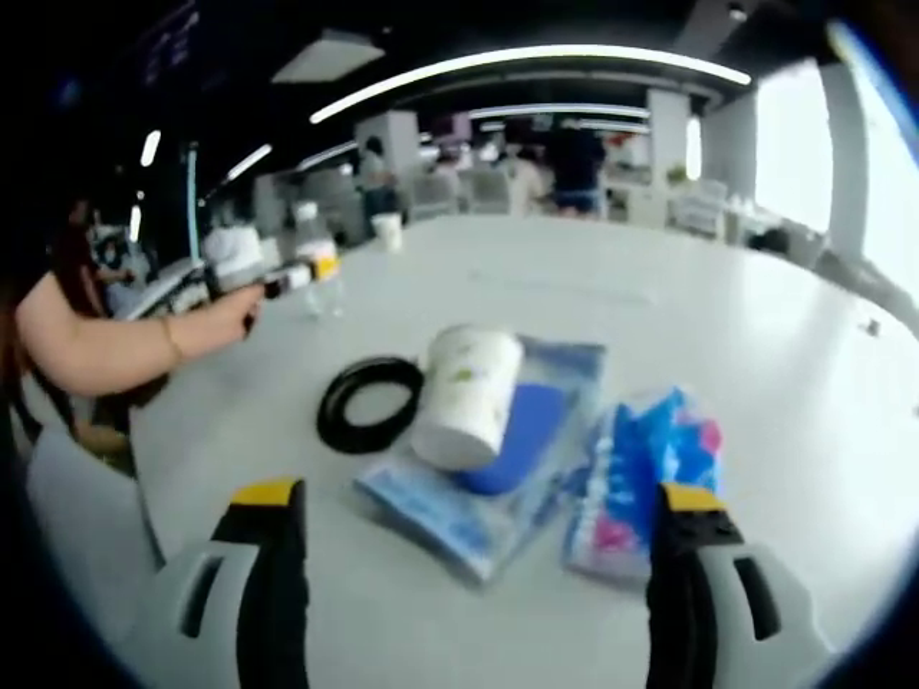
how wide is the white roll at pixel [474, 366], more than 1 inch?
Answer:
yep
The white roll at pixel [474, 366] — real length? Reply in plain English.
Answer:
The actual length of the white roll at pixel [474, 366] is close to 3.7 inches.
